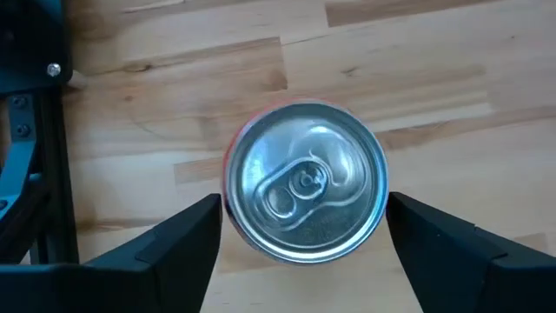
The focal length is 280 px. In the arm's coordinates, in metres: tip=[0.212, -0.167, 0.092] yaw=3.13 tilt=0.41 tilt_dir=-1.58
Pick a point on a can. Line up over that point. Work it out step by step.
Can: at (306, 181)
Spot straight below the gripper: (306, 207)
Gap right in the image ≈ -0.001 m
Gap up in the image ≈ 0.011 m
Image right, in the arm's axes = (cos(yaw), sin(yaw)) = (cos(3.13), sin(3.13)) = (-1.000, 0.012)
Image up, in the arm's axes = (-sin(yaw), cos(yaw)) = (-0.012, -1.000)
Move = gap right × image right + gap up × image up = -0.001 × (-1.000, 0.012) + 0.011 × (-0.012, -1.000) = (0.001, -0.011) m
Target = tip + move = (0.212, -0.167) + (0.001, -0.011) = (0.213, -0.178) m
Distance to move = √(0.001² + (-0.011)²) = 0.011 m
Lined up to begin with (within 0.02 m)? 0.011 < 0.02, so yes
